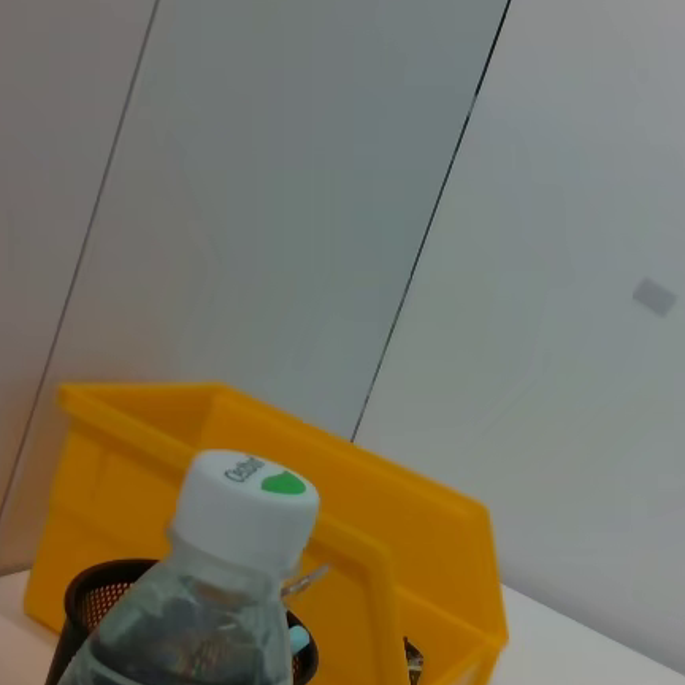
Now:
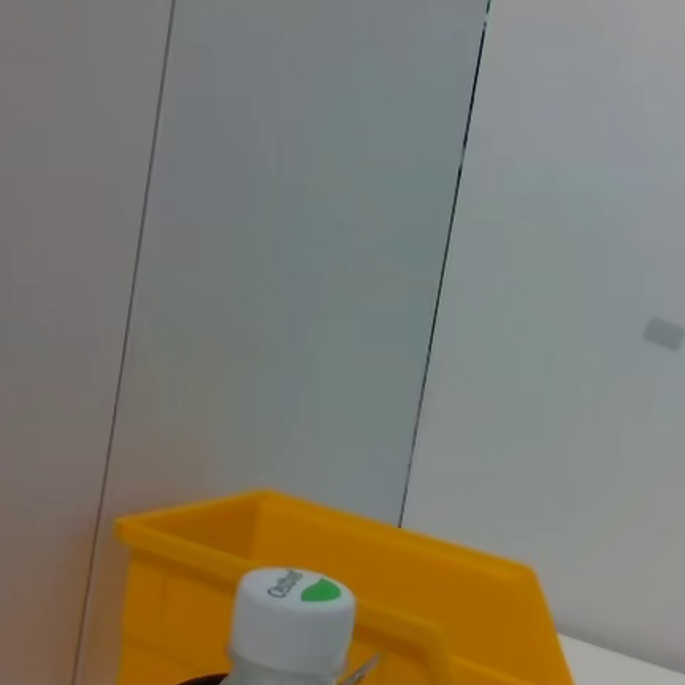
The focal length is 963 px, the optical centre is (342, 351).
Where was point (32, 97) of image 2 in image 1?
out of view
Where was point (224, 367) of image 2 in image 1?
[201, 247]
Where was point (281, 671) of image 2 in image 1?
[226, 563]
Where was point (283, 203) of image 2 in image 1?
[291, 83]
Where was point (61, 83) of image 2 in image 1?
out of view
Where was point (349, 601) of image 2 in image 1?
[313, 499]
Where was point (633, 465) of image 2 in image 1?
[597, 424]
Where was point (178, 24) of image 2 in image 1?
out of view
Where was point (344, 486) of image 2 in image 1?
[303, 396]
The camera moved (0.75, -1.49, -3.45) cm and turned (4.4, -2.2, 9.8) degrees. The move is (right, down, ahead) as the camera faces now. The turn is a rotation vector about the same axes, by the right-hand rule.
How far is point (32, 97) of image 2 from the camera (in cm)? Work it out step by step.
Same point in image 1: out of view, so can't triangulate
Estimated depth ~ 44.3 cm
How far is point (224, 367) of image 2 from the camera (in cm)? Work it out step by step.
Same point in image 1: (201, 247)
Lens distortion: small
With the camera's turn undone = (201, 247) rotated by (-4.4, 2.2, -9.8) degrees = (230, 343)
Disparity in y = 343 - 367 = -24 px
Pixels from centre = 343 - 351 = -8 px
Depth = (focal length * move down - pixels from centre * move ahead) / disparity = (963 * (-1.49) - (-8) * (-3.45)) / (-24) = (-1434.87 - 27.6) / (-24) = -1462.47 / (-24) = 60.9 cm
